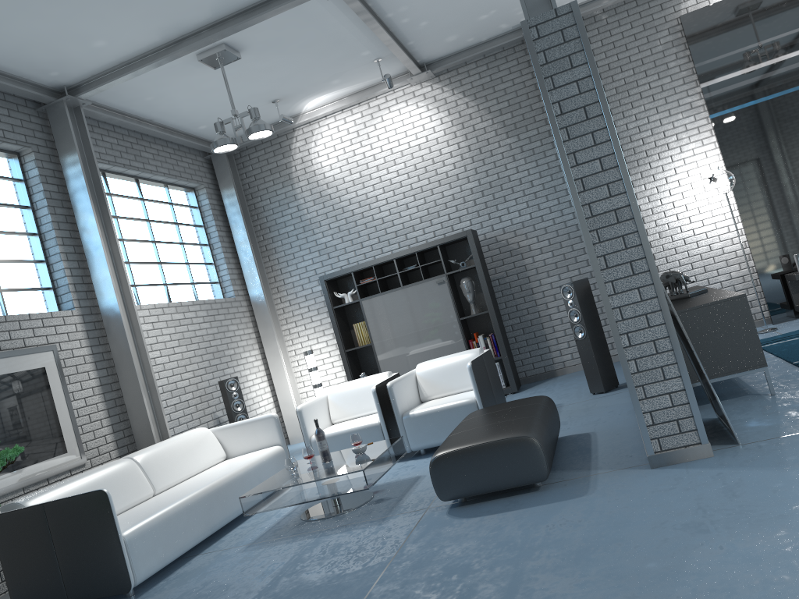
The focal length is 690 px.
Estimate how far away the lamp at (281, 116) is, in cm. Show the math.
Edges: (274, 99), (291, 124)
Physical span ≈ 35.7 cm
Span in pixels = √((291 − 274)² + (124 − 99)²) = 30 px
Distance from the camera = focal length × physical span / span in pixels = 690 × 35.7 / 30 = 821.1 cm
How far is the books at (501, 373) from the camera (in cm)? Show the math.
Edges: (496, 361), (504, 388)
Physical span ≈ 32.0 cm
Span in pixels = √((504 − 496)² + (388 − 361)²) = 28 px
Distance from the camera = focal length × physical span / span in pixels = 690 × 32.0 / 28 = 788.6 cm
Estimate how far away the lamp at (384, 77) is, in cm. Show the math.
Edges: (378, 57), (390, 89)
Physical span ≈ 38.0 cm
Span in pixels = √((390 − 378)² + (89 − 57)²) = 34 px
Distance from the camera = focal length × physical span / span in pixels = 690 × 38.0 / 34 = 771.2 cm
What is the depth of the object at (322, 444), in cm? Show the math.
Edges: (315, 419), (327, 462)
Physical span ≈ 32.2 cm
Span in pixels = √((327 − 315)² + (462 − 419)²) = 45 px
Distance from the camera = focal length × physical span / span in pixels = 690 × 32.2 / 45 = 493.7 cm
